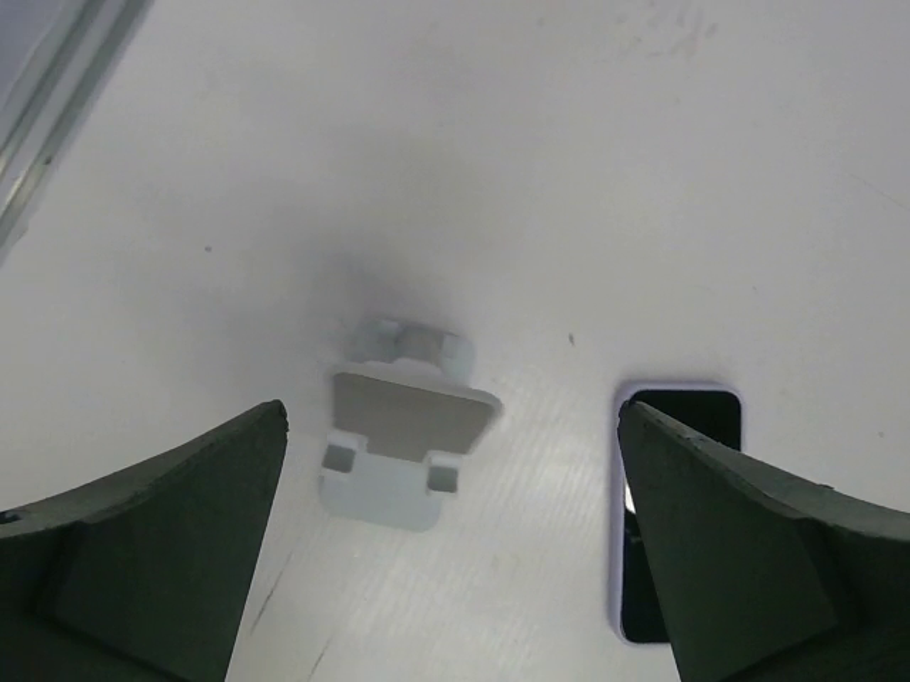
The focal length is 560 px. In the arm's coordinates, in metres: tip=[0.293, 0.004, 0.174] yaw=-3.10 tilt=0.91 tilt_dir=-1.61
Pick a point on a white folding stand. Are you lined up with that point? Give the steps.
White folding stand: at (403, 441)
Going straight down, the gripper lands at: (439, 401)
Error right in the image ~ -0.013 m
Error up in the image ~ -0.020 m
Image right, in the arm's axes = (cos(yaw), sin(yaw)) = (cos(-3.10), sin(-3.10)) = (-0.999, -0.042)
Image up, in the arm's axes = (-sin(yaw), cos(yaw)) = (0.042, -0.999)
Move = error right * image right + error up * image up = -0.013 * (-0.999, -0.042) + (-0.020) * (0.042, -0.999) = (0.012, 0.021) m
Goal = tip + move = (0.293, 0.004) + (0.012, 0.021) = (0.305, 0.025) m
Length of the move = sqrt(0.012**2 + 0.021**2) = 0.024 m
Lined up (within 0.02 m)? 0.024 >= 0.02, so no
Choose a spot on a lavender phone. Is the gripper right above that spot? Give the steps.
Lavender phone: at (703, 414)
Going straight down, the gripper lands at: (439, 401)
Error right in the image ~ 0.158 m
Error up in the image ~ -0.016 m
Image right, in the arm's axes = (cos(yaw), sin(yaw)) = (cos(-3.10), sin(-3.10)) = (-0.999, -0.042)
Image up, in the arm's axes = (-sin(yaw), cos(yaw)) = (0.042, -0.999)
Move = error right * image right + error up * image up = 0.158 * (-0.999, -0.042) + (-0.016) * (0.042, -0.999) = (-0.159, 0.009) m
Goal = tip + move = (0.293, 0.004) + (-0.159, 0.009) = (0.134, 0.013) m
Length of the move = sqrt((-0.159)**2 + 0.009**2) = 0.159 m
Lined up (within 0.02 m)? 0.159 >= 0.02, so no
